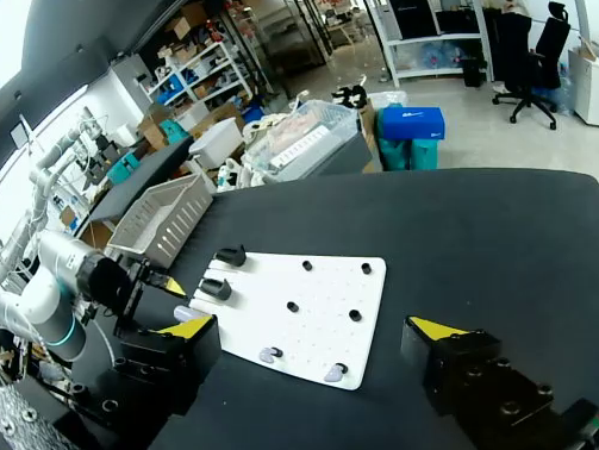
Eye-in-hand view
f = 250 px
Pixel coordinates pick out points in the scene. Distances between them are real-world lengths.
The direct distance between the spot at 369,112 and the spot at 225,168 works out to 80.0 cm.
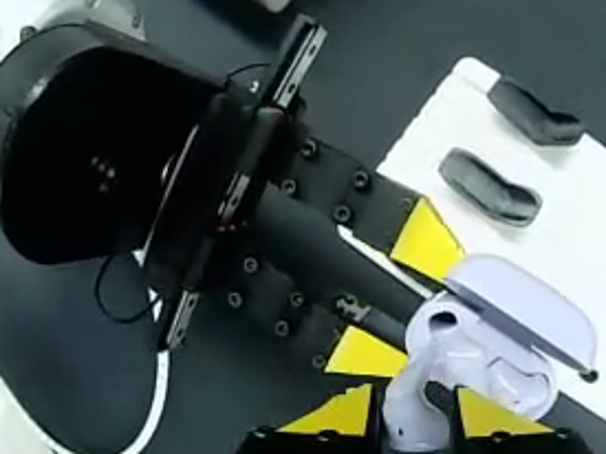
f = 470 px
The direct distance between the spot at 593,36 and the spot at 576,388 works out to 26.9 cm.
